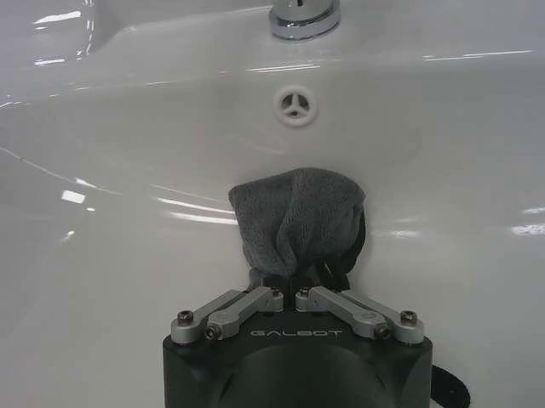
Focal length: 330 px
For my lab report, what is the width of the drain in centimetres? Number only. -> 2.7
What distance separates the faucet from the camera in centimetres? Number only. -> 21.7
